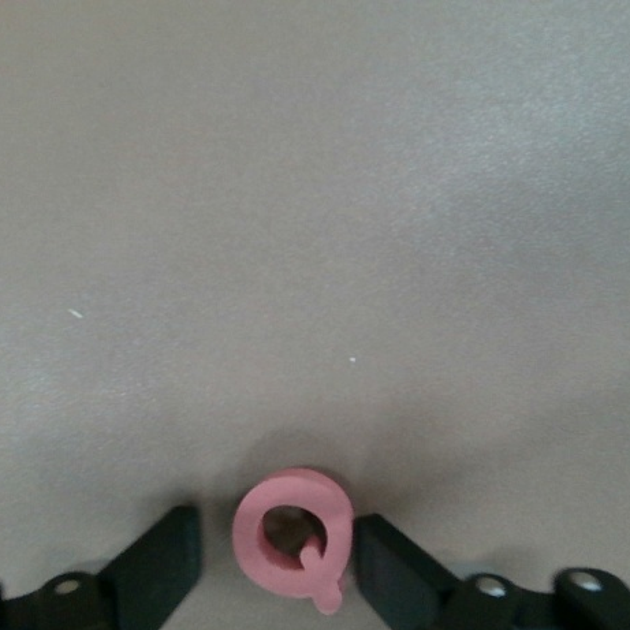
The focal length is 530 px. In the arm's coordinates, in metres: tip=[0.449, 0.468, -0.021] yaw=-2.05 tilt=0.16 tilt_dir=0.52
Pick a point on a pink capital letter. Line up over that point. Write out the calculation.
Pink capital letter: at (294, 537)
Spot straight below the gripper: (279, 522)
Gap right in the picture ≈ 0.007 m
Gap up in the picture ≈ 0.001 m
Picture right, in the arm's axes = (cos(yaw), sin(yaw)) = (cos(-2.05), sin(-2.05)) = (-0.461, -0.887)
Picture up, in the arm's axes = (-sin(yaw), cos(yaw)) = (0.887, -0.461)
Move = gap right * picture right + gap up * picture up = 0.007 * (-0.461, -0.887) + 0.001 * (0.887, -0.461) = (-0.002, -0.007) m
Goal = tip + move = (0.449, 0.468) + (-0.002, -0.007) = (0.447, 0.461) m
Length of the move = sqrt((-0.002)^2 + (-0.007)^2) = 0.007 m
Lined up to begin with (within 0.02 m)? 0.007 < 0.02, so yes
